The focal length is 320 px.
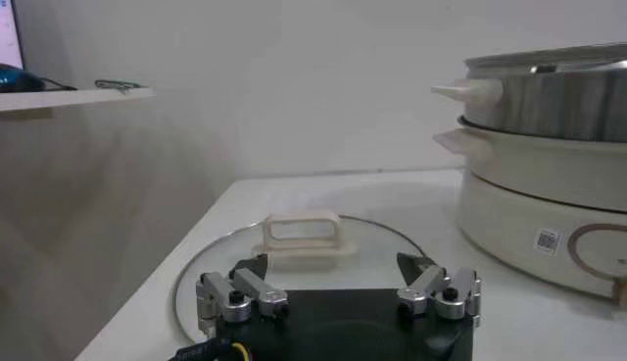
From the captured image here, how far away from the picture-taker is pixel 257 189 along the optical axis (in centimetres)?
65.3

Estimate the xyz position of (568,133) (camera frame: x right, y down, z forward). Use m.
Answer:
(0.210, -0.041, 0.265)

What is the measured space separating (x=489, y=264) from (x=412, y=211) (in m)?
0.166

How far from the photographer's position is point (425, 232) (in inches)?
17.42

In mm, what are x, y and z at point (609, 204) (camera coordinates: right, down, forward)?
(238, 17, 258)

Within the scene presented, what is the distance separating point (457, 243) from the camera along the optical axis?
1.347ft

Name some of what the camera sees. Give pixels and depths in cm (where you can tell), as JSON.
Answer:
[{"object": "glass cover", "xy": [295, 264]}, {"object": "empty steel steamer", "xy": [558, 94], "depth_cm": 26.5}]

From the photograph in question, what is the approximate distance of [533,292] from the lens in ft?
1.007

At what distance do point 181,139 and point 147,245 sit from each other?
11.51 inches

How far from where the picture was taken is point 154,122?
70.4 centimetres

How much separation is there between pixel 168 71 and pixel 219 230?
1.290 ft

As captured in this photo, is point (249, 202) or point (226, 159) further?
point (226, 159)

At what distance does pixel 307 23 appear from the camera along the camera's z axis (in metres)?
0.633

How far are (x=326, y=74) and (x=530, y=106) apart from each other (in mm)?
442

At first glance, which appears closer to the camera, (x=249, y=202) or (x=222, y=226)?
(x=222, y=226)

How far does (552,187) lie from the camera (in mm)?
286

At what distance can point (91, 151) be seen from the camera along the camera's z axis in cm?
72.9

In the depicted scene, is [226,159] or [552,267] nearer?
[552,267]
